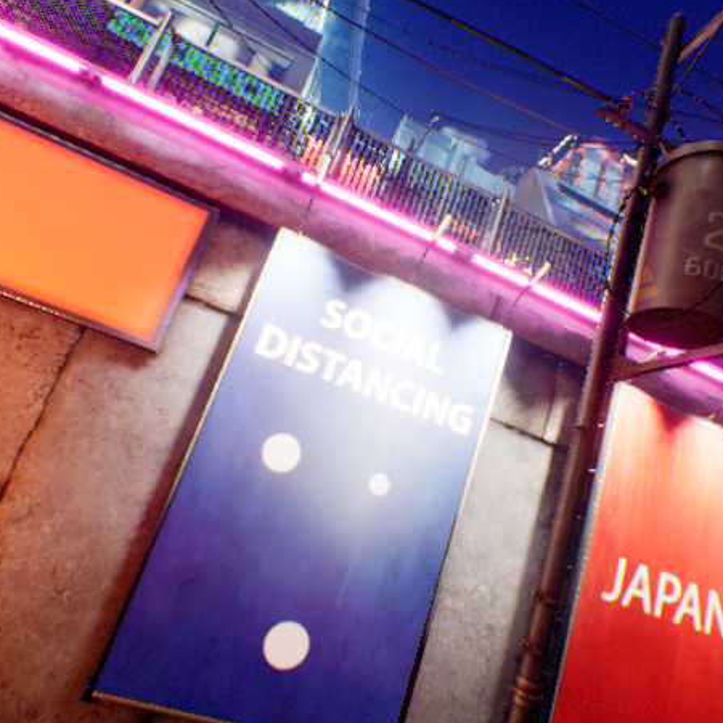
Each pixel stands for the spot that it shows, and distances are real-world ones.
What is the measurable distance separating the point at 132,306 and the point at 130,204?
1.07 meters

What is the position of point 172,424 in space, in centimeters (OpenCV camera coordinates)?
(-191, 65, 523)

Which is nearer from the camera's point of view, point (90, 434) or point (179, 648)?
point (179, 648)

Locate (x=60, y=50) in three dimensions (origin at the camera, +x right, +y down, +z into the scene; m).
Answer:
(-3.37, -3.47, 5.98)

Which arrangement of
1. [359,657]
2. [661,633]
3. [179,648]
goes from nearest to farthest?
[179,648]
[359,657]
[661,633]

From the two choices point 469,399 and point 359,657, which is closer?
point 359,657

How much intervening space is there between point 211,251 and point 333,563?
11.4ft

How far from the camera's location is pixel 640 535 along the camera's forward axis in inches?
223

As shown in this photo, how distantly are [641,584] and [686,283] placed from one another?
349 centimetres

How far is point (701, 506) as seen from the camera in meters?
5.96

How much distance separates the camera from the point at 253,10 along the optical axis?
61.5ft

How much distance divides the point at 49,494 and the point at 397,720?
3858mm

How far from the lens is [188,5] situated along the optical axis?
59.9ft

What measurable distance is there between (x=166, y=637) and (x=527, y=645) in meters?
3.07

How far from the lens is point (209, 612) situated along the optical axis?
439 centimetres

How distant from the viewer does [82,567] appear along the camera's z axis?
15.7ft

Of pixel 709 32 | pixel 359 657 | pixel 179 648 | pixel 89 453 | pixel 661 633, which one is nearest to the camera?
pixel 179 648

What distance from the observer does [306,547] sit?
185 inches

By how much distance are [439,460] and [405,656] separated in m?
1.87

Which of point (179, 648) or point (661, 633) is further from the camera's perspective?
point (661, 633)

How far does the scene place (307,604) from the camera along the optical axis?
15.1ft

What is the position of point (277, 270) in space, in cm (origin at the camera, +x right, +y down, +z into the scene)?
(-83, -88, 512)

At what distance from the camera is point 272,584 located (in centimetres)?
456
